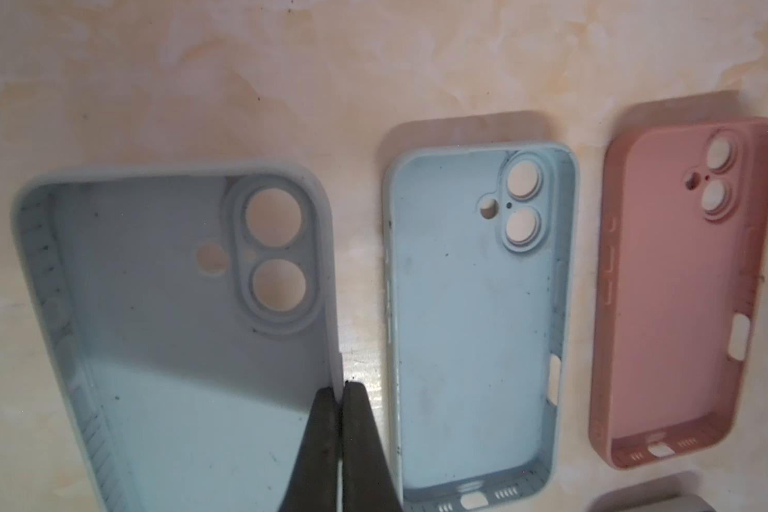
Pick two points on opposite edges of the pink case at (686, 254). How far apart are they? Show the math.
Real span ~ 16.0 cm
Edges: (675, 454), (694, 124)
Span in pixels = sqrt((694 - 675)**2 + (454 - 124)**2) = 331 px
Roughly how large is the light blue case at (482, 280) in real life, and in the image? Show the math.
Real span ~ 16.3 cm
Edges: (478, 146), (491, 505)
Span in pixels = sqrt((491 - 478)**2 + (505 - 146)**2) = 359 px
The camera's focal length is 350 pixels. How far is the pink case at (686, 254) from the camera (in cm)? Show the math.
Distance = focal length * real span / span in pixels = 350 * 16.0 / 331 = 16.9 cm
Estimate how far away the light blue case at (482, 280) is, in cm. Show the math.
Distance = focal length * real span / span in pixels = 350 * 16.3 / 359 = 15.9 cm
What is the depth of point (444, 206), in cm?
13.7
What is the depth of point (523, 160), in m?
0.140
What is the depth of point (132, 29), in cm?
11.1
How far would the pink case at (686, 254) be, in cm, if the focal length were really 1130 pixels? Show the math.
Distance = focal length * real span / span in pixels = 1130 * 16.0 / 331 = 54.6 cm
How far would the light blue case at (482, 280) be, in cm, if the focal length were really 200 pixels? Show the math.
Distance = focal length * real span / span in pixels = 200 * 16.3 / 359 = 9.1 cm
